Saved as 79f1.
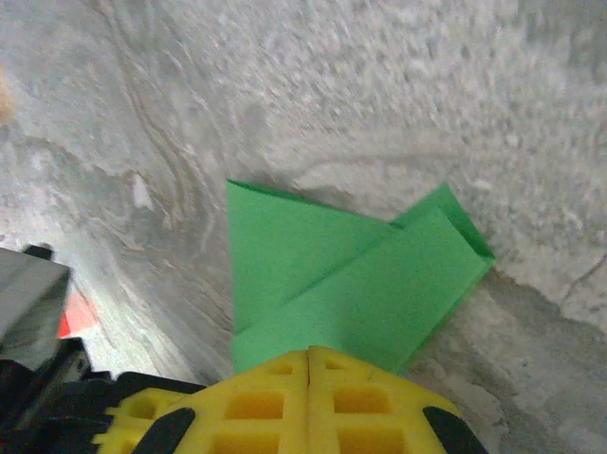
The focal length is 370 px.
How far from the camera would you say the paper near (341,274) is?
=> 0.081m
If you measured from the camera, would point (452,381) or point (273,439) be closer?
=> point (273,439)
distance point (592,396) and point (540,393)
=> 0.008m
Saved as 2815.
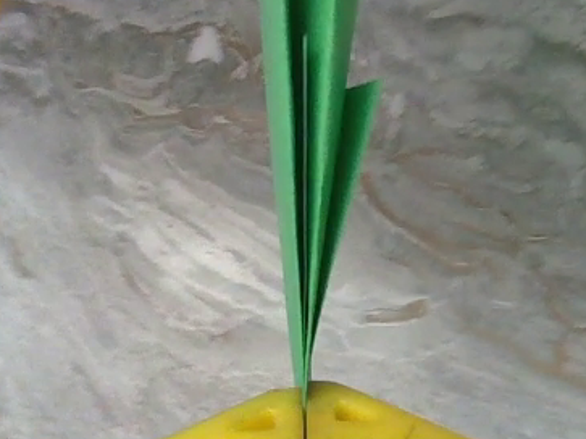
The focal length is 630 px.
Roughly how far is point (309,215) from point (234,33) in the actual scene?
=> 0.204m
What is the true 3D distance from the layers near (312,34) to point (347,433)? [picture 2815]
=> 0.053m
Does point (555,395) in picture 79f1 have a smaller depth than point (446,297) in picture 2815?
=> yes
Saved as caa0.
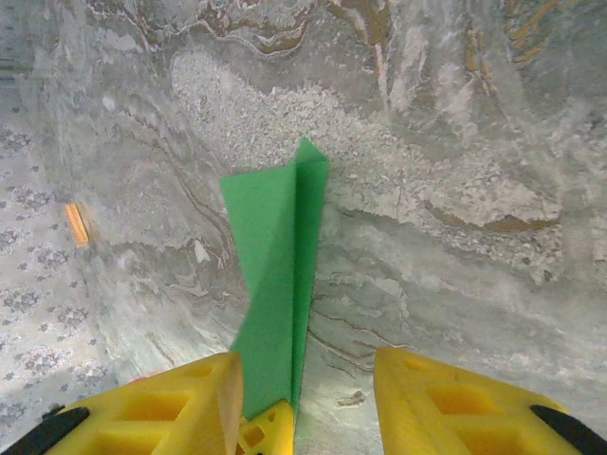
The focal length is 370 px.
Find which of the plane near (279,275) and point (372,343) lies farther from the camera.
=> the plane near (279,275)
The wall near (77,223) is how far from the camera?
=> 0.545m
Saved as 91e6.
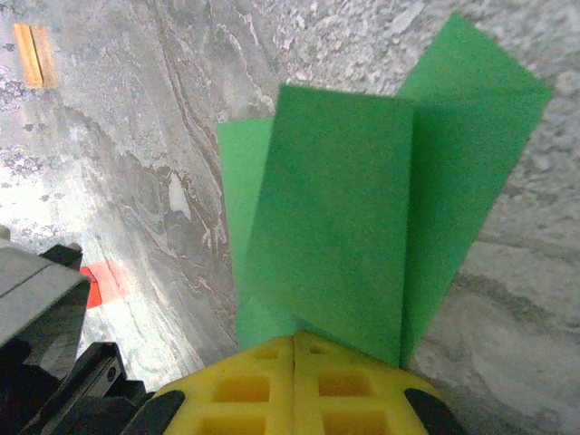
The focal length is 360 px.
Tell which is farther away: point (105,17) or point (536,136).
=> point (105,17)
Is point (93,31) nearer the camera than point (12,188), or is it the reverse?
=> point (93,31)
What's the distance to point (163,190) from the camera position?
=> 0.159m
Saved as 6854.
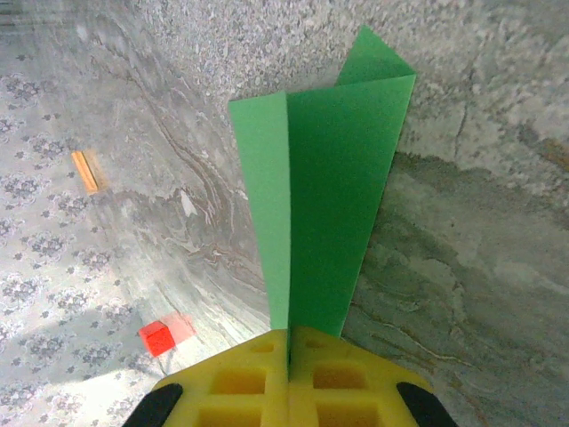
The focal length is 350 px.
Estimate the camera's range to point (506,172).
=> 0.066m
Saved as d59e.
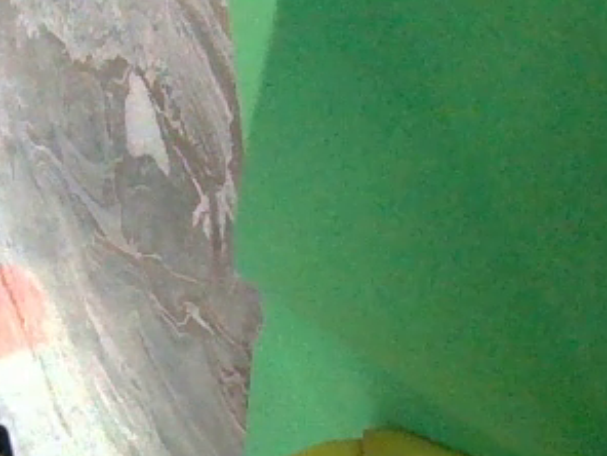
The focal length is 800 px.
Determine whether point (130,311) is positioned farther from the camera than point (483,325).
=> yes
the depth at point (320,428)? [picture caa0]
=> 0.216m
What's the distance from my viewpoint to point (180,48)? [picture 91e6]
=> 0.118m
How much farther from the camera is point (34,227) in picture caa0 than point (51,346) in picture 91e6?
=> 0.583m
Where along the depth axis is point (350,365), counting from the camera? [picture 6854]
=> 0.071m
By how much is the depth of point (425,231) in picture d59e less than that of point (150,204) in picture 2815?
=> 0.221m
